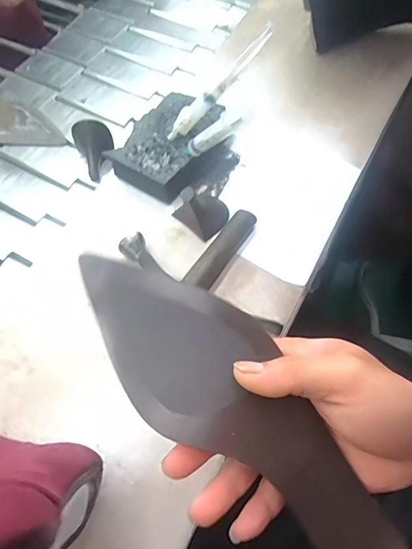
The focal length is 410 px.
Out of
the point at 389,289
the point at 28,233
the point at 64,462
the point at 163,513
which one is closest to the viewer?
the point at 64,462

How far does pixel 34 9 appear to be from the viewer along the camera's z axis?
67.1 centimetres

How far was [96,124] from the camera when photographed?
0.530 meters

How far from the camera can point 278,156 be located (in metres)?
0.571

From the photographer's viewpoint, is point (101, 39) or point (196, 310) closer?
point (196, 310)

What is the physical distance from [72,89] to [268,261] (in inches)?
15.56

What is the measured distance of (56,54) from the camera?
2.201 ft

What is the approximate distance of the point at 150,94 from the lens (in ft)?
2.034

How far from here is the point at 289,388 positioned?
0.738ft

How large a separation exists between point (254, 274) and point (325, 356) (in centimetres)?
18.4

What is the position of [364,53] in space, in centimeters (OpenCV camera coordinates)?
(22.6, -31.4, 58.9)

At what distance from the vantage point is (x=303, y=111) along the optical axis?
524 mm

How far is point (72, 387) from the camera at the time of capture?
350mm

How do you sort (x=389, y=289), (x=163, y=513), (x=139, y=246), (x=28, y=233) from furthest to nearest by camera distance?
1. (x=389, y=289)
2. (x=28, y=233)
3. (x=139, y=246)
4. (x=163, y=513)

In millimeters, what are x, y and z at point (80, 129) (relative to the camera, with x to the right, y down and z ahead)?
(-161, -186, 531)

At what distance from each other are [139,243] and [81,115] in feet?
0.967

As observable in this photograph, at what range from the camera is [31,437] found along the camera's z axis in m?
0.338

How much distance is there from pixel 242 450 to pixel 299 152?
1.393 feet

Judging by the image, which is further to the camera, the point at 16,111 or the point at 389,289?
the point at 389,289

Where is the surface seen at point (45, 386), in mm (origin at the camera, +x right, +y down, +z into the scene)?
(-137, 96, 355)

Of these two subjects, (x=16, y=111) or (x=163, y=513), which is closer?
(x=163, y=513)

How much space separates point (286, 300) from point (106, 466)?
0.213m

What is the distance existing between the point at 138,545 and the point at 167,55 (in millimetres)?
662
